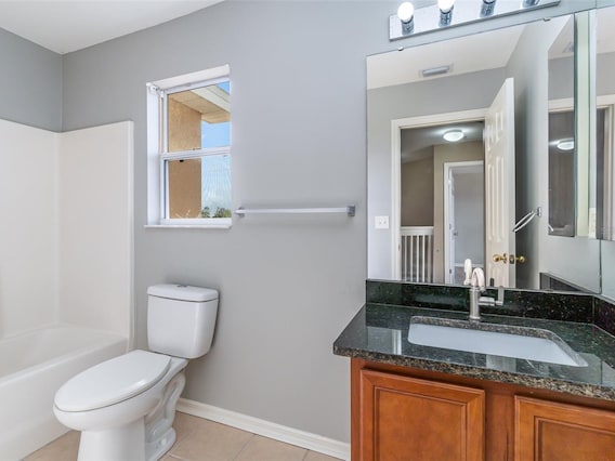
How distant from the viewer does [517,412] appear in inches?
33.7

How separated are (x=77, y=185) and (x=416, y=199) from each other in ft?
7.60

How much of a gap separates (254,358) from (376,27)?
5.91 ft

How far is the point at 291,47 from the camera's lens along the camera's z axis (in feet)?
5.66

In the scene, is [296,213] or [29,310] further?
[29,310]

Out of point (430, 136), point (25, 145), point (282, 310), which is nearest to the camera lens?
point (430, 136)

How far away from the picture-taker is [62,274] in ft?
7.89

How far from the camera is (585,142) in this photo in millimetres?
1239

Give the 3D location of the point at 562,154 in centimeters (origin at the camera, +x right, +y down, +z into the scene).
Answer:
(97, -29, 131)

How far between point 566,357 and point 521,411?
1.04 ft

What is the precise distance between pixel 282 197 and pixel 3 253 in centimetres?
192

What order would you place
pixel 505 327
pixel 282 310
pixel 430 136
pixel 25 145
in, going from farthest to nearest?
1. pixel 25 145
2. pixel 282 310
3. pixel 430 136
4. pixel 505 327

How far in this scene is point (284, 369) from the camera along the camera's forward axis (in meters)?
1.78

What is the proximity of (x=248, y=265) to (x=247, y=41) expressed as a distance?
1246 mm

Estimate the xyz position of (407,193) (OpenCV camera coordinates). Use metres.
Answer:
(0.45, -0.17, 1.52)

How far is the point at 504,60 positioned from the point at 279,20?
1094 millimetres

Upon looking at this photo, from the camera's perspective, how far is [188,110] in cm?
222

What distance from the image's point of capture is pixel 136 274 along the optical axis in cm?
215

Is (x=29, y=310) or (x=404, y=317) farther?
(x=29, y=310)

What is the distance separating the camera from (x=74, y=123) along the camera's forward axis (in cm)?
238

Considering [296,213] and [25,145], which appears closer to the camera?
[296,213]

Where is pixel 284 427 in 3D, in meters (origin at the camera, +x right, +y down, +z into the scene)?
(-0.13, 1.07, 1.78)

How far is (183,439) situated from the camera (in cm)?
178
